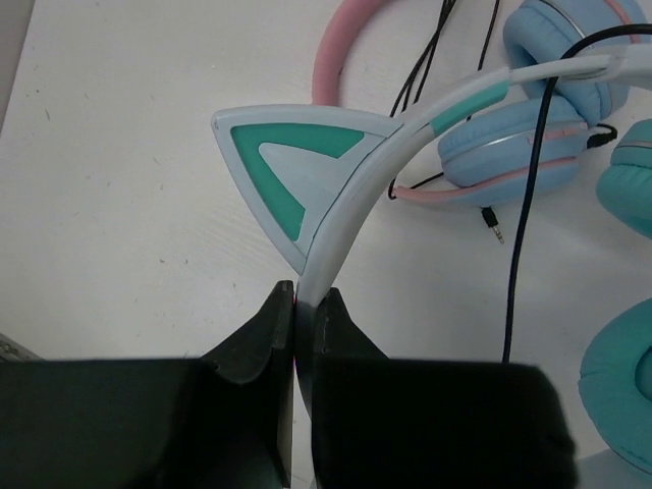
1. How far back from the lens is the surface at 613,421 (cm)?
14.9 centimetres
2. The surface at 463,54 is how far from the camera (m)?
0.297 metres
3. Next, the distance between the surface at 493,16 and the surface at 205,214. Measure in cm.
27.7 centimetres
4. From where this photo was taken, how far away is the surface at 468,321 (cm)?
32.1 centimetres
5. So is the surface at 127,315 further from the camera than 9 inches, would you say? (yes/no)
yes
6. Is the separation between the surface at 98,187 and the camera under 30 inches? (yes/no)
yes
